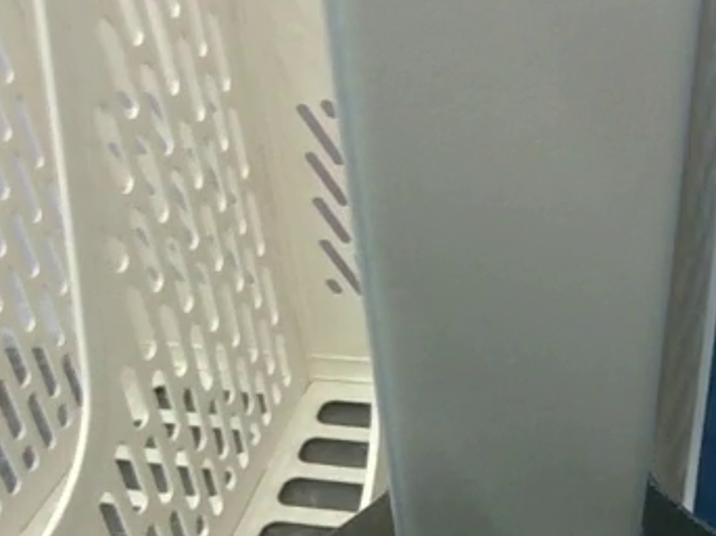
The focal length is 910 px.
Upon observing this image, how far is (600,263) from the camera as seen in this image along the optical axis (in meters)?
0.068

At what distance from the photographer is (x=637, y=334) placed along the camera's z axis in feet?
0.228

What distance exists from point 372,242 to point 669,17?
2.7 centimetres

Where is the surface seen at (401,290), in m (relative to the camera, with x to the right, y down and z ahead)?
(0.004, 0.002, 0.070)

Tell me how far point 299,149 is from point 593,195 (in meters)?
0.281

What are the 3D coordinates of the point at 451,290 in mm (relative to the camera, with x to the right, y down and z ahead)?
(8, 2, 70)

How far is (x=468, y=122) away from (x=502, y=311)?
0.050 ft

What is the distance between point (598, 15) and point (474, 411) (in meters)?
0.033

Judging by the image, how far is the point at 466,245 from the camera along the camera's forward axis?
0.225 ft

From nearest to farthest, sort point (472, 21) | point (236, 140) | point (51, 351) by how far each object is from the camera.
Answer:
1. point (472, 21)
2. point (236, 140)
3. point (51, 351)

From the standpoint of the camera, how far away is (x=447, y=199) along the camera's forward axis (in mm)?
67

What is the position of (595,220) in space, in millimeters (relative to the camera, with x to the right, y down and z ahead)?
(18, -4, 67)

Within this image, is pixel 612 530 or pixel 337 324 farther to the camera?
pixel 337 324

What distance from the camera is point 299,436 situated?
1.222 feet

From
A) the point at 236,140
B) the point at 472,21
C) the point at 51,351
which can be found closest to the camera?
the point at 472,21

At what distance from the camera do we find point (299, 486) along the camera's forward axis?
355 millimetres

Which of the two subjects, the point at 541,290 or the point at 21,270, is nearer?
the point at 541,290

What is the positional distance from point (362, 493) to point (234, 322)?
0.081m

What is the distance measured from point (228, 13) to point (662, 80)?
0.272 metres

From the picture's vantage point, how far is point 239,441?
34.1 cm

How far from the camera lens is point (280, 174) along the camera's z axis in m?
0.349

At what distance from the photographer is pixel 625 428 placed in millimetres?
73
